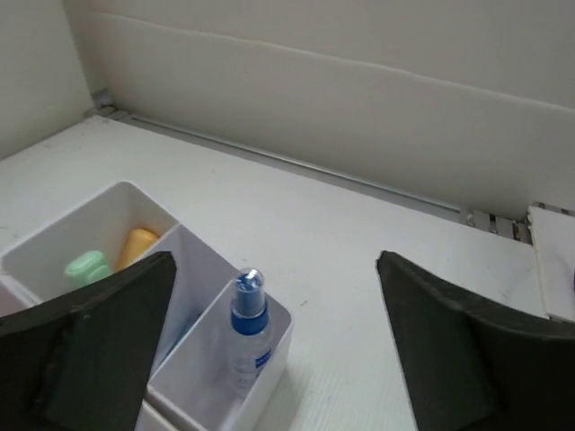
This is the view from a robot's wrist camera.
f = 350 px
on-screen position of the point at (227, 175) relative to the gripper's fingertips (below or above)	above
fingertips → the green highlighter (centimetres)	13.0
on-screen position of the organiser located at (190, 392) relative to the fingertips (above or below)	below
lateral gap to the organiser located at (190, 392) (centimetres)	6.4 left
